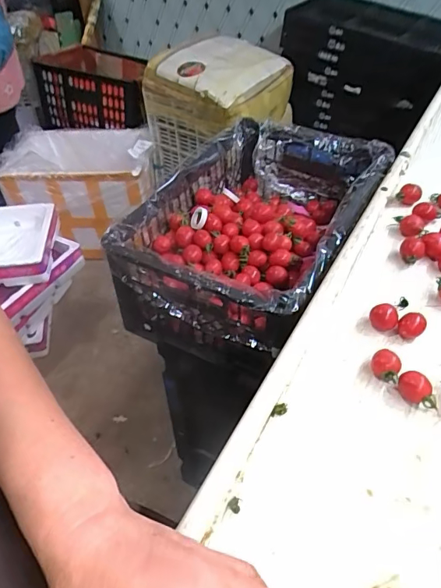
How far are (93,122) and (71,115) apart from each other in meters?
0.103

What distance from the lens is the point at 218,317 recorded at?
23.82 inches

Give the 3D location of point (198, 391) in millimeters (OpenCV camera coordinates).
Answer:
(-39, 171, 787)

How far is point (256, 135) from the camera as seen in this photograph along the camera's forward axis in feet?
2.803

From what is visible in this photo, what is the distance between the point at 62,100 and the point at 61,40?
637 millimetres

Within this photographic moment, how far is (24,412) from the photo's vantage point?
0.963 feet

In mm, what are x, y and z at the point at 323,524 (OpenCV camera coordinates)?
(81, 181, 354)

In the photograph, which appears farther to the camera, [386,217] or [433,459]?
[386,217]

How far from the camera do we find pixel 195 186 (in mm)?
783

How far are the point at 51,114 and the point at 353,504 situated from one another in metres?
1.891

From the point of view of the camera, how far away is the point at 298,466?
1.283ft

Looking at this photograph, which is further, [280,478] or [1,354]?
[280,478]

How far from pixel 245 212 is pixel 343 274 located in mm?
286

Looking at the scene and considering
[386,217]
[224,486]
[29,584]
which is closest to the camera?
[29,584]

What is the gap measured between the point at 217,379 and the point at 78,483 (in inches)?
17.77

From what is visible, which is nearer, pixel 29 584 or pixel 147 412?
pixel 29 584

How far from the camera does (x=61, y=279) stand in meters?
1.305

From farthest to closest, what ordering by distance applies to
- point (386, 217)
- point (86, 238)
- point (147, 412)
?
1. point (86, 238)
2. point (147, 412)
3. point (386, 217)

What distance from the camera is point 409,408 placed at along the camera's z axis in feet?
1.398

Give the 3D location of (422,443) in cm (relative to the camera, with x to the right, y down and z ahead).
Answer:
(18.0, 13.3, 40.2)

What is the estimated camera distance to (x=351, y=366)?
18.17 inches

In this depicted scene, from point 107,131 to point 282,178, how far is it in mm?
1027

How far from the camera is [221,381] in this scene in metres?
0.712
